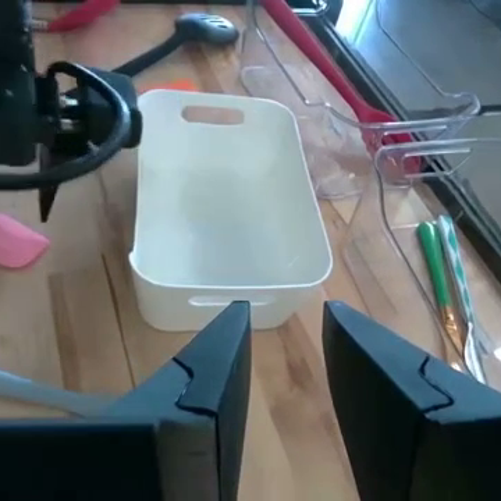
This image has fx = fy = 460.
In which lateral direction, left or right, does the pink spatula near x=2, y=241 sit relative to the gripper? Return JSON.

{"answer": "left"}

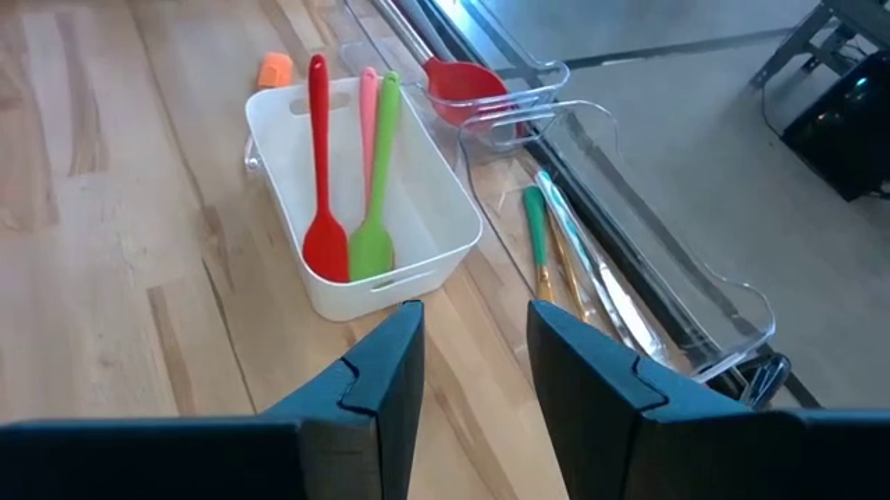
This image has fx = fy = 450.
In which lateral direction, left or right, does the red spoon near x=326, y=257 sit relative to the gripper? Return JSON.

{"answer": "left"}

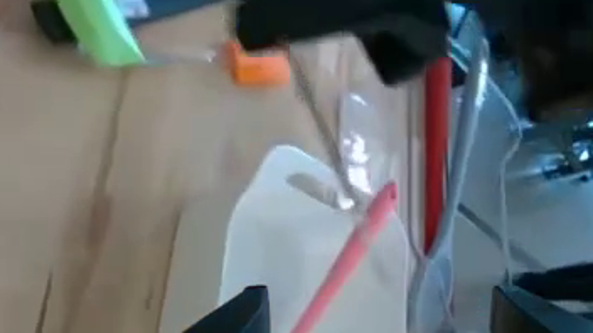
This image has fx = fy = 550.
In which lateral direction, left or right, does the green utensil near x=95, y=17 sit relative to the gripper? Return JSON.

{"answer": "left"}

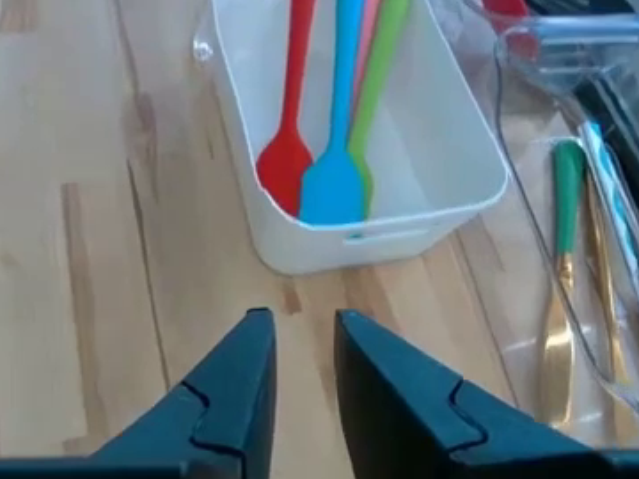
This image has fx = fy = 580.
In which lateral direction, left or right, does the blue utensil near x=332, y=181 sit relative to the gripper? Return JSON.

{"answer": "right"}

